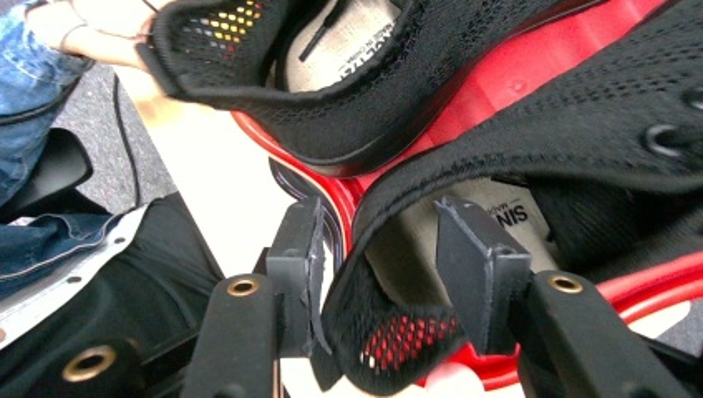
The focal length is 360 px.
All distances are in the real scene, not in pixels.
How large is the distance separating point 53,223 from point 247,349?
2.042 feet

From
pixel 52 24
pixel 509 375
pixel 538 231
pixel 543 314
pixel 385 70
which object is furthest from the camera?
pixel 52 24

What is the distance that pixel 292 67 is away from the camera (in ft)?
0.624

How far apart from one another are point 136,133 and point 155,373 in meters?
1.242

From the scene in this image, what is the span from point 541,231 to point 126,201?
1.183 m

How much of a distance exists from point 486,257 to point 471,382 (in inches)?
5.88

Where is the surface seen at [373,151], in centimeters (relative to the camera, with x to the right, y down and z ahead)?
(1.1, -2.3, 17.8)

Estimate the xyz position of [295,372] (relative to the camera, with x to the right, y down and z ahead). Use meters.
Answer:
(-0.077, 0.243, 0.503)

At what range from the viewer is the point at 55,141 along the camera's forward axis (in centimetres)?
47.1

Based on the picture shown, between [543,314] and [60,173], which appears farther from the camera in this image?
[60,173]

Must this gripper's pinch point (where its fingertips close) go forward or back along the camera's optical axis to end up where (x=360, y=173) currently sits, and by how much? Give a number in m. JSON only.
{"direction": "forward", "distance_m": 0.087}

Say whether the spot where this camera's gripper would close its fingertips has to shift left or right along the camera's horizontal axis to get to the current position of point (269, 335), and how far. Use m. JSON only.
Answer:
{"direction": "left", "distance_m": 0.022}

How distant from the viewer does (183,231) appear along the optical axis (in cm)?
58.8

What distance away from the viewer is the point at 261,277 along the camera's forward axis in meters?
0.072

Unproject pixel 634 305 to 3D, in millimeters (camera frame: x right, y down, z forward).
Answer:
(145, 55, 183)

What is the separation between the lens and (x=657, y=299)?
0.589 ft

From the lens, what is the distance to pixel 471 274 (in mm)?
80

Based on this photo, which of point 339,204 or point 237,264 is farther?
point 237,264

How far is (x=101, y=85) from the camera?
3.679 ft

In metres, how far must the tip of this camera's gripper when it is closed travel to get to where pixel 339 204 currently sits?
0.115

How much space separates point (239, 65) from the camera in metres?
0.135

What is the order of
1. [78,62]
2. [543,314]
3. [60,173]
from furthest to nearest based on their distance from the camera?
[60,173], [78,62], [543,314]

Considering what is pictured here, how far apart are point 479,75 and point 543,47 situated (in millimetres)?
33

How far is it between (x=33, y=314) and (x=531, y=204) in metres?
0.507

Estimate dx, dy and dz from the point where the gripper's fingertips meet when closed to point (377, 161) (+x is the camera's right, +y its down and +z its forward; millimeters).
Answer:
(5, -26, 79)

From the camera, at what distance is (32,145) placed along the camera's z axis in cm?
41.0

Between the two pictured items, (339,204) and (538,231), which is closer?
(538,231)
